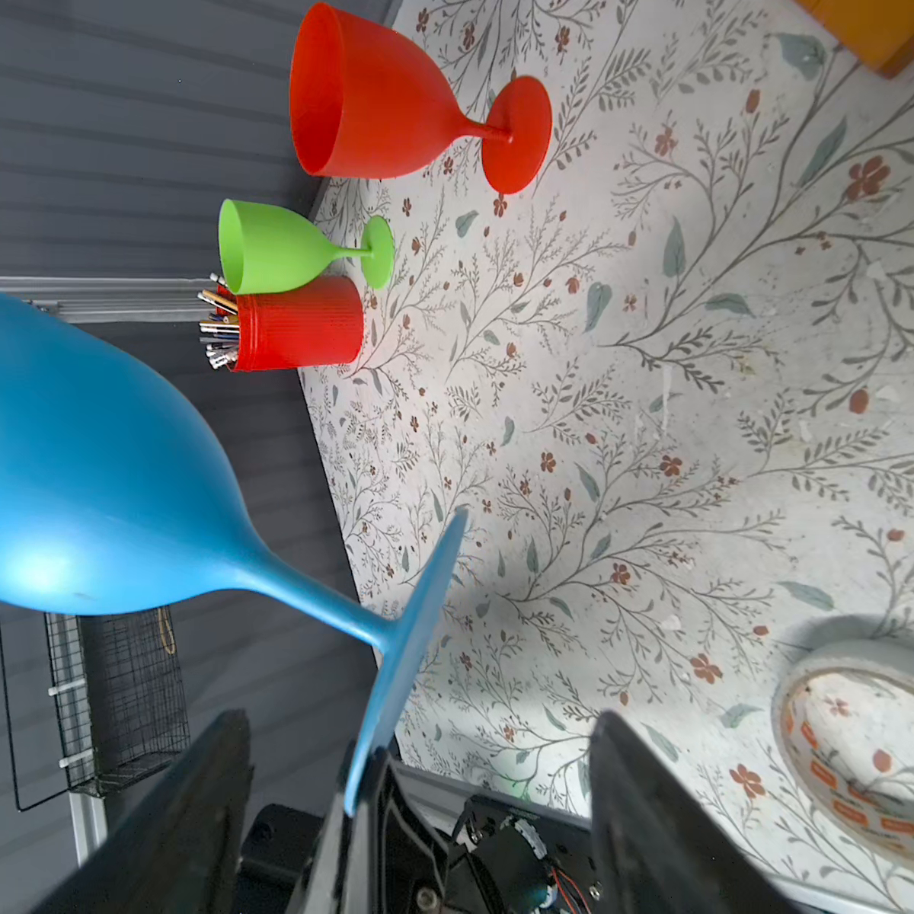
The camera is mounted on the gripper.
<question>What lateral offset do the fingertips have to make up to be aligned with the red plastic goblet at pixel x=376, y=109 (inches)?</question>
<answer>left 0.8</answer>
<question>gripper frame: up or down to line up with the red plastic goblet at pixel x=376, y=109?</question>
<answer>up</answer>
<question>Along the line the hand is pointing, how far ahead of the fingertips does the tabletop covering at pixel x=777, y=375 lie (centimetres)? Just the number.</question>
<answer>19.4</answer>
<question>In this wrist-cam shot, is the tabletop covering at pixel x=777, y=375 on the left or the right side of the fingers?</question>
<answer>right</answer>
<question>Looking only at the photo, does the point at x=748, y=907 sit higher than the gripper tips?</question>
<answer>no</answer>
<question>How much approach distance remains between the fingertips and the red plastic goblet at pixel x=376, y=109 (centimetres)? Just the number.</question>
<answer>28.2</answer>
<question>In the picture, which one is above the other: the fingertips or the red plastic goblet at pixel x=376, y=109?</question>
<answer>the red plastic goblet at pixel x=376, y=109</answer>
